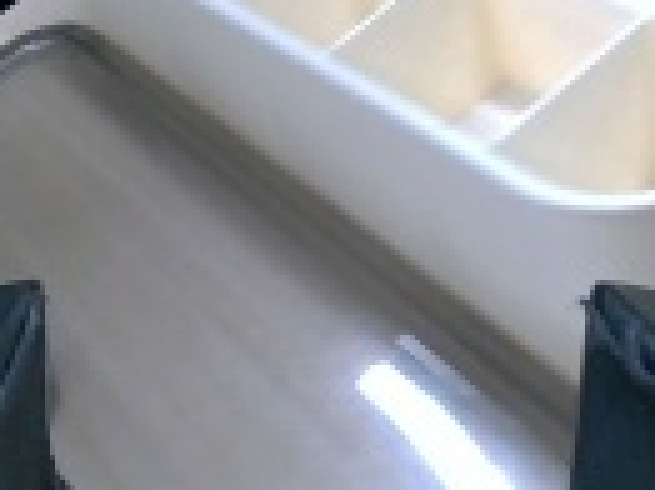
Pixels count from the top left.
[request] The spot at pixel <487, 47> is less than 60 cm from camera, true? Yes or no?
[reply] Yes
[request] The spot at pixel <417, 312> is less than 20 cm from camera, true? Yes or no?
[reply] No
[request] The spot at pixel <57, 232> is less than 80 cm from camera, true? Yes or no?
[reply] Yes
[request] The spot at pixel <72, 317> is less than 60 cm from camera, true? Yes or no?
[reply] Yes
